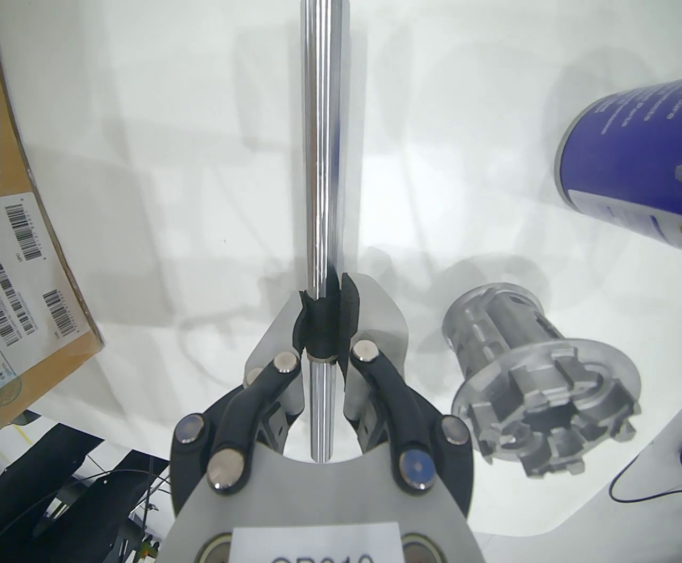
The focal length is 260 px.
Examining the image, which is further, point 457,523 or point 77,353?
point 77,353

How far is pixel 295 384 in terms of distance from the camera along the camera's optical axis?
0.082 metres

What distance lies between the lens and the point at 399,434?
0.064m

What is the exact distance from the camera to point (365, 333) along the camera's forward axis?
91 mm

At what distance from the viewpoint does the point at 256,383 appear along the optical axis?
0.254ft

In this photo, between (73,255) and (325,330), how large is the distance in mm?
183

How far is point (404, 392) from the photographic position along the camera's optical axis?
72 millimetres

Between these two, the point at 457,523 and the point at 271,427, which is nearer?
the point at 457,523

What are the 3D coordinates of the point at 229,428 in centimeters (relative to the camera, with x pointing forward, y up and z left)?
(6.7, -3.9, 2.7)

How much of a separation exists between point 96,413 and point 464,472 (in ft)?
1.163

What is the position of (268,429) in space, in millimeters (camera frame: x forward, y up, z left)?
(75, -44, 19)

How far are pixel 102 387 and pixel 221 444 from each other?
260mm

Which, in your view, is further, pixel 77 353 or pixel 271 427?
pixel 77 353

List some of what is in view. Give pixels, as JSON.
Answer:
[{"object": "long polished chrome steel rod", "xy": [321, 159]}]

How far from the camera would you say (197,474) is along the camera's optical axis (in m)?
0.063

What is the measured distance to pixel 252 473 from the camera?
0.201 ft

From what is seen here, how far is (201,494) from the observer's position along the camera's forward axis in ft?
0.186

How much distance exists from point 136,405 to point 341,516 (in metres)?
0.265
